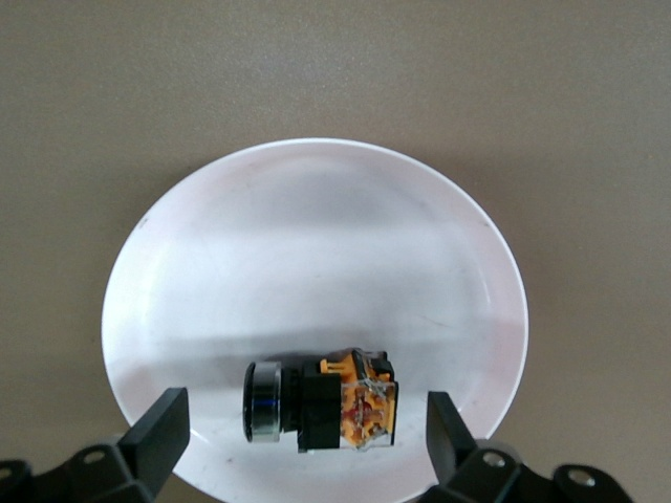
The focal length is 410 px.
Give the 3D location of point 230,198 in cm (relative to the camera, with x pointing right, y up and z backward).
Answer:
(-4.6, 2.3, -17.3)

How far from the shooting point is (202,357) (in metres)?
0.195

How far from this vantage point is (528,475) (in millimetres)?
104

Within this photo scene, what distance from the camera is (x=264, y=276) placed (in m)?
0.185

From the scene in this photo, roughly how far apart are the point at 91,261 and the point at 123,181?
40 millimetres

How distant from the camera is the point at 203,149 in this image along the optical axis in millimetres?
170

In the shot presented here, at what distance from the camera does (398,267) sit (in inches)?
7.33

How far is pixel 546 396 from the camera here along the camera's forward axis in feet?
0.691

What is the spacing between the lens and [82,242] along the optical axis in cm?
17.9

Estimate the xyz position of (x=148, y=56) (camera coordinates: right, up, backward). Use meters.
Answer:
(-0.075, 0.078, -0.159)

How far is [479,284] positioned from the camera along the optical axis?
7.29 inches

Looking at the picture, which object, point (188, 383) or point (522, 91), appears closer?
point (522, 91)

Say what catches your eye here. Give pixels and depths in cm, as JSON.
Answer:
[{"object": "orange switch", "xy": [320, 405], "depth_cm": 17.2}, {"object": "pink plate", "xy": [316, 240], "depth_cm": 18.1}]

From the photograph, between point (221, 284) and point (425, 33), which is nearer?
point (425, 33)

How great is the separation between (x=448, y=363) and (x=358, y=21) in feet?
0.520

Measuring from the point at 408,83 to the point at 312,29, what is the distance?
1.71 inches

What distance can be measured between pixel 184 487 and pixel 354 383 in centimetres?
12.3
